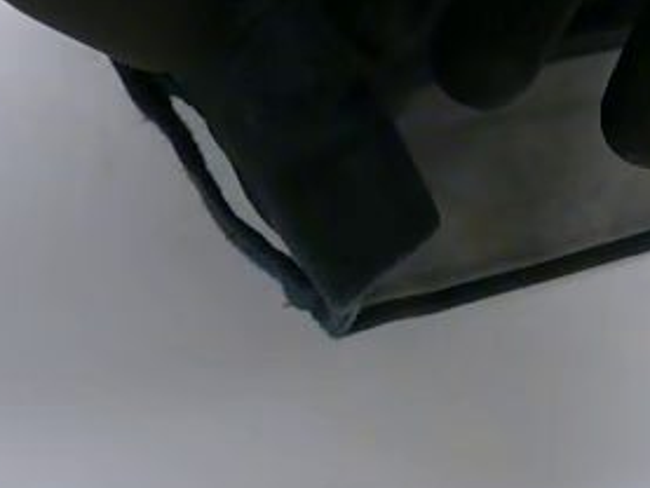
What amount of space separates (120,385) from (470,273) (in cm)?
7.8

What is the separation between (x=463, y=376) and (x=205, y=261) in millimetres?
61

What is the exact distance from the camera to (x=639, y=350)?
0.206 metres

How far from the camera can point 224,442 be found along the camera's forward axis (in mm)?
201

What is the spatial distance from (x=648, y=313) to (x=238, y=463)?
9.5 cm

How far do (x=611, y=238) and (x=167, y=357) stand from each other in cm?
10.1

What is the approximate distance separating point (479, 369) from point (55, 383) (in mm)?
90

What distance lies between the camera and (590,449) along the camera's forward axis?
206 millimetres

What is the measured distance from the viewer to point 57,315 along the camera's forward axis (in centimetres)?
19.9

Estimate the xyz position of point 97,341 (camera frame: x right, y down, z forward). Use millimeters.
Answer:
(-47, 20, 200)

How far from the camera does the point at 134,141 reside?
0.199 meters

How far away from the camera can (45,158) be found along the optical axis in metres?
0.199

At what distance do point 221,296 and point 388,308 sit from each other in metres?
0.036

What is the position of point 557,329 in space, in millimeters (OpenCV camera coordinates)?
(51, 19, 205)

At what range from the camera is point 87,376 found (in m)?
0.199

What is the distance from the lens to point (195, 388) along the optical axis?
201 mm

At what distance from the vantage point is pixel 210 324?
0.657 feet

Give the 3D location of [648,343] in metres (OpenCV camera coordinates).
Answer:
(0.072, 0.022, 0.207)
